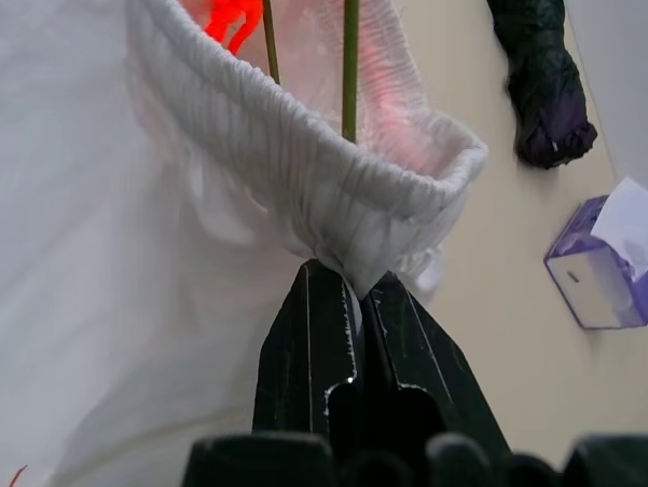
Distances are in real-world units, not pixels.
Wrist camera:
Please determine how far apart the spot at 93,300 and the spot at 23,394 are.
46mm
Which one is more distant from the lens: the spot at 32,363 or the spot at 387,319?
The spot at 32,363
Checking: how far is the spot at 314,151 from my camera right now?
66mm
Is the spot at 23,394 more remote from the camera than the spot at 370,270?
Yes
